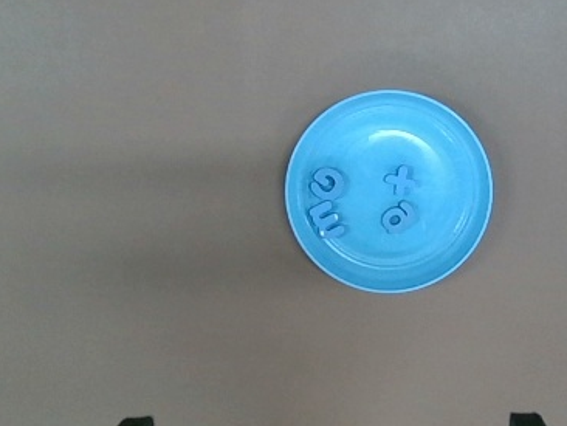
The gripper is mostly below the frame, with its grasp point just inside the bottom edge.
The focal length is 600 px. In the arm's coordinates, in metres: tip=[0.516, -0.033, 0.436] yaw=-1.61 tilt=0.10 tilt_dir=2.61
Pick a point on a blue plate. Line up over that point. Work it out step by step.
Blue plate: pixel (388, 172)
Going straight down, the gripper lands at: (377, 178)
Error right in the picture ≈ 0.011 m
Error up in the picture ≈ 0.005 m
Picture right, in the arm's axes = (cos(yaw), sin(yaw)) = (cos(-1.61), sin(-1.61)) = (-0.039, -0.999)
Picture up, in the arm's axes = (-sin(yaw), cos(yaw)) = (0.999, -0.039)
Move = error right × picture right + error up × picture up = 0.011 × (-0.039, -0.999) + 0.005 × (0.999, -0.039) = (0.005, -0.011) m
New position = tip + move = (0.516, -0.033) + (0.005, -0.011) = (0.521, -0.044) m
Distance to move = √(0.005² + (-0.011)²) = 0.012 m
Lined up before moving (within 0.02 m)? 0.012 < 0.02, so yes
